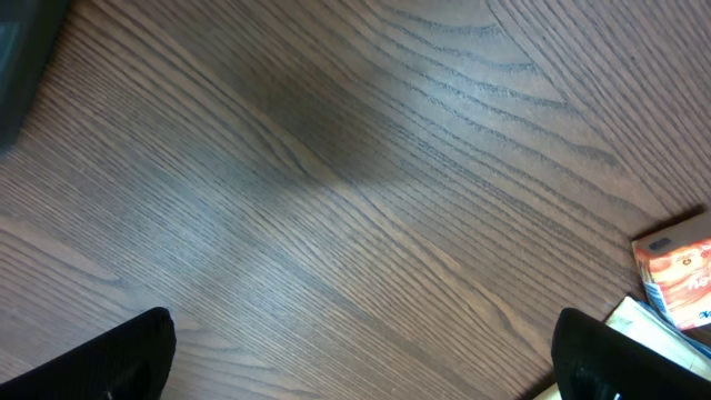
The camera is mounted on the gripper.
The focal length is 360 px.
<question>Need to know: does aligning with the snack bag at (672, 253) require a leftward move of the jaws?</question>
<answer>No.</answer>
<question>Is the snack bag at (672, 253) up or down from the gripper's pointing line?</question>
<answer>down</answer>
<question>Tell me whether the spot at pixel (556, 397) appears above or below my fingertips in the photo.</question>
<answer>Below.</answer>
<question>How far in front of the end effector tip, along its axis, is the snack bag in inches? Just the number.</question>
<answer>4.9</answer>
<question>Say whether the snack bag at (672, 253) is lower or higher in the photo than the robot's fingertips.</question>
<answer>Higher.</answer>
